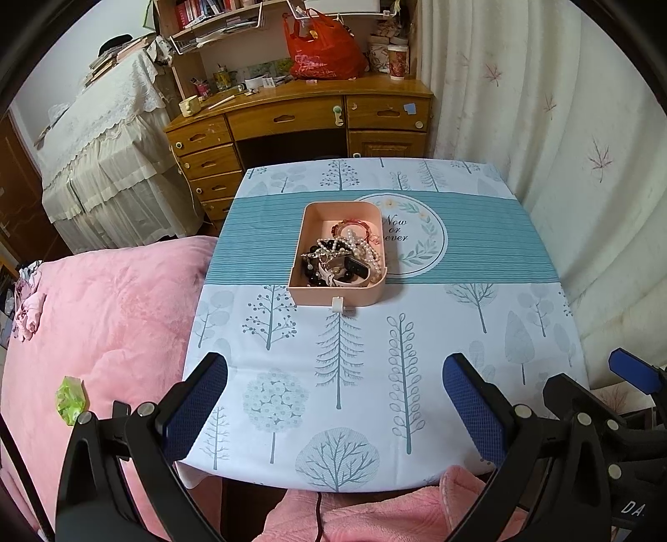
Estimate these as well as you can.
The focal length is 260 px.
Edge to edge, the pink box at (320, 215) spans 14.4 cm.
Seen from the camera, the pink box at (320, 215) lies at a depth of 45.4 cm.
